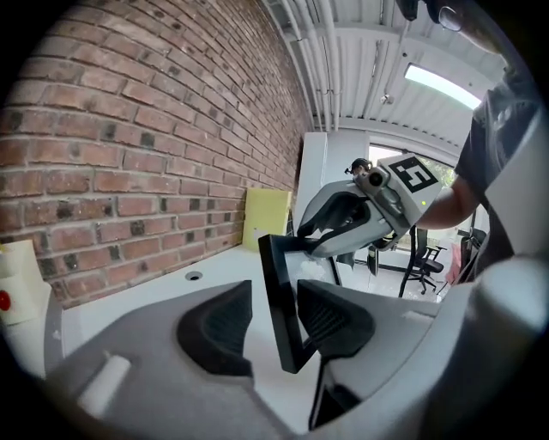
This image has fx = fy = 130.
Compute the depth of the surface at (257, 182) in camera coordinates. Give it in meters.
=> 0.781 m
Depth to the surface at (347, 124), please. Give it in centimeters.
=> 196.0 cm
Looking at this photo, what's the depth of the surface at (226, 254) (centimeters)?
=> 57.2 cm
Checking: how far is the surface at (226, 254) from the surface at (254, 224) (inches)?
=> 8.2 in
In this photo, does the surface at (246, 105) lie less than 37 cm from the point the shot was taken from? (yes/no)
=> no
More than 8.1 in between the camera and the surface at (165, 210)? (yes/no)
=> yes
